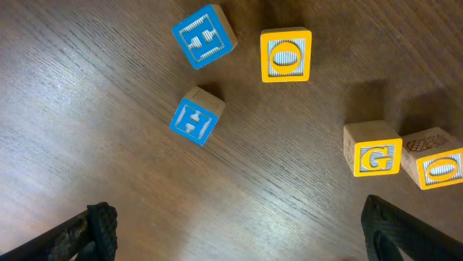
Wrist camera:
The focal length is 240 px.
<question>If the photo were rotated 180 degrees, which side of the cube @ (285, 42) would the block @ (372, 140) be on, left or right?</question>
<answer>Left</answer>
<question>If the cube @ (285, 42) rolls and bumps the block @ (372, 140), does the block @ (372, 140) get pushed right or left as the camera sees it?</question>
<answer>Right</answer>
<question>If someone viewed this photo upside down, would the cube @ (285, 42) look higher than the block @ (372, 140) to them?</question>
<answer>No</answer>
